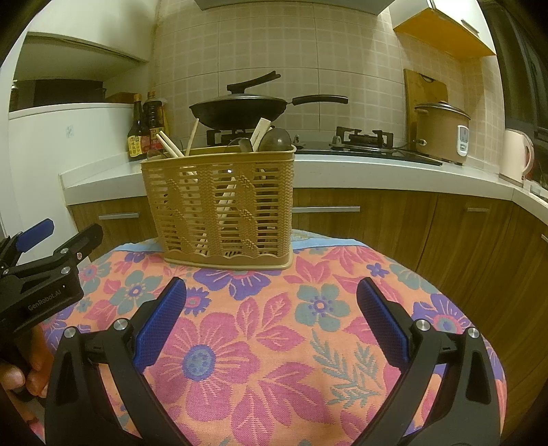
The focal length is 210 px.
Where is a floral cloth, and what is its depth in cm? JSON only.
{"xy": [276, 356], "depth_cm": 15.5}
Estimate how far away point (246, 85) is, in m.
0.56
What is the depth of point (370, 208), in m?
0.41
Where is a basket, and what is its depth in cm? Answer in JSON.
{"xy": [221, 206], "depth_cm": 22.7}
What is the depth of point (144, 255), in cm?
28.4
